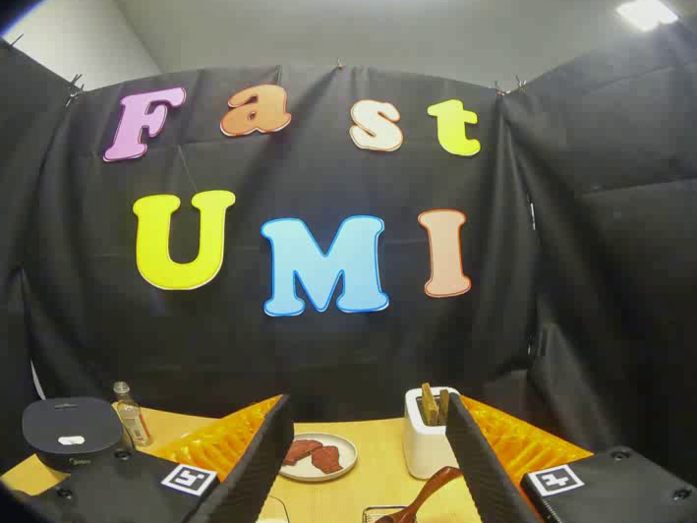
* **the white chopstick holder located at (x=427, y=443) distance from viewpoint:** 480 millimetres
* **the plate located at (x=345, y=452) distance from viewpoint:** 637 millimetres
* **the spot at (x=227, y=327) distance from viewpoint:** 911 millimetres
